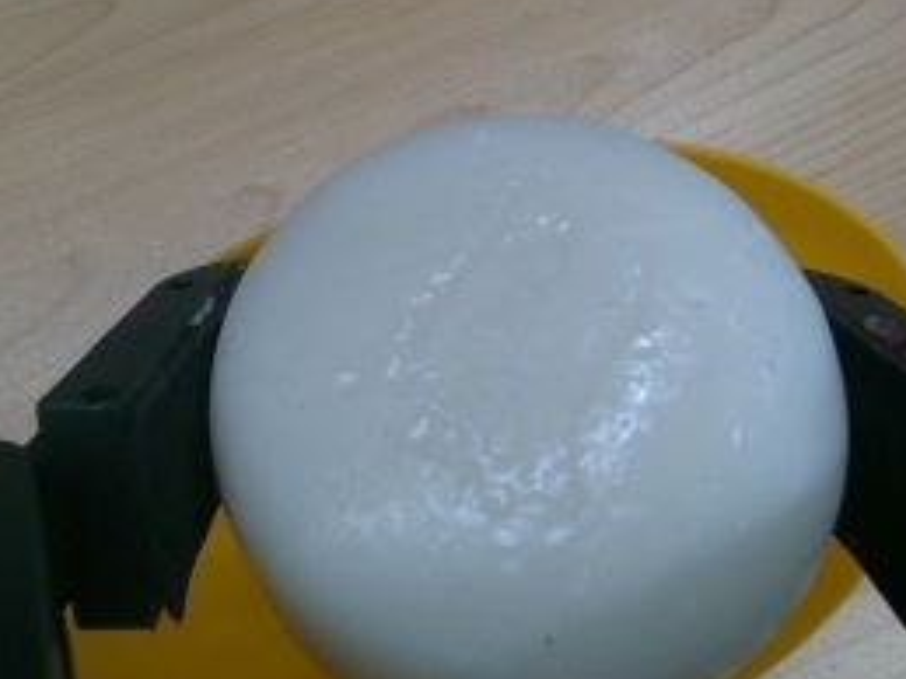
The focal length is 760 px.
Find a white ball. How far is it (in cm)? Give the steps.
Location: (529, 414)
Edge pixels: (215, 402), (841, 402)
Span in pixels = 841 - 215 = 626 px
Physical span: about 6.2 cm
Depth = focal length * physical span / span in pixels = 760 * 6.2 / 626 = 7.5 cm
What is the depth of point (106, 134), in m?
0.171
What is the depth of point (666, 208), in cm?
7.9
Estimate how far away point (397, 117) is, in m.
0.175
